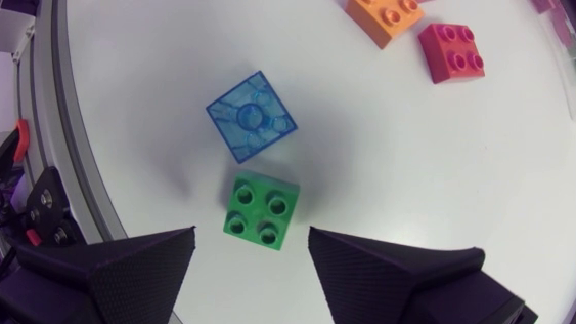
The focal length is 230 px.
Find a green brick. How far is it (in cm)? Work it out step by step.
Position in the image: (263, 209)
Edges: (229, 200), (290, 218)
Size in the image = √((290 − 229)² + (218 − 200)²) = 64 px
Real size ≈ 3.1 cm
Distance from the camera = focal length × real size ÷ size in the image = 230 × 3.1 ÷ 64 = 11.1 cm
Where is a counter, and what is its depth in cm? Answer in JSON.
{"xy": [398, 185], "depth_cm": 11.2}
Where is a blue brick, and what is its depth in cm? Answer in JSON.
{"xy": [251, 116], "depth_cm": 10.3}
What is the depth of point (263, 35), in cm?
11.6
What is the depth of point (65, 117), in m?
0.141
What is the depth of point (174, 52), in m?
0.129
